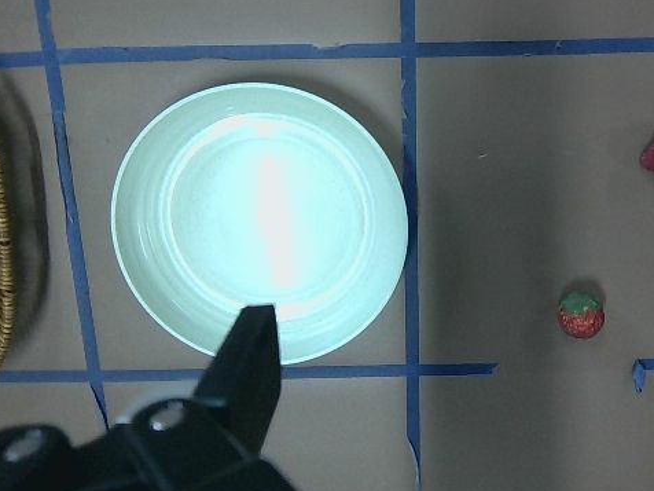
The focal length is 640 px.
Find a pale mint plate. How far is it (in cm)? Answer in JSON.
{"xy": [254, 194], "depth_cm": 44.3}
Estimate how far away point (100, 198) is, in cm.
44.9
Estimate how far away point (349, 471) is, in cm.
49.9
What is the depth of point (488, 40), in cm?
42.8
